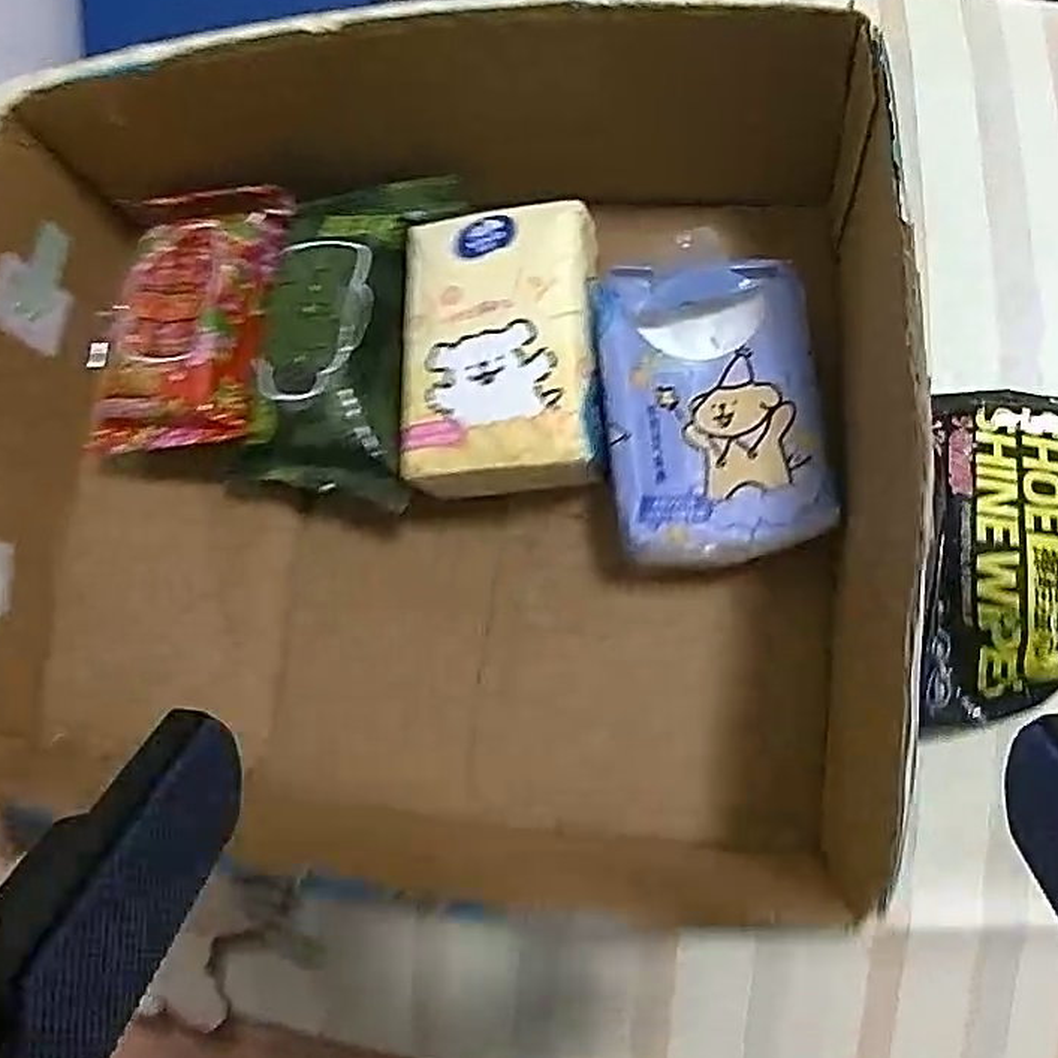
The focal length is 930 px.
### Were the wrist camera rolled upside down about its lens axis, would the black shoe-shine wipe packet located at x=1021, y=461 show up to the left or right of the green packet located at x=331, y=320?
left

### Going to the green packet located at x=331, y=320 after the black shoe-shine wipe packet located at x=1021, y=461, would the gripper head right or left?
left

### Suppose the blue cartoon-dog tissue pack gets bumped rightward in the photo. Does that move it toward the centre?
no

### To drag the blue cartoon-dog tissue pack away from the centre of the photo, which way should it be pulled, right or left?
right

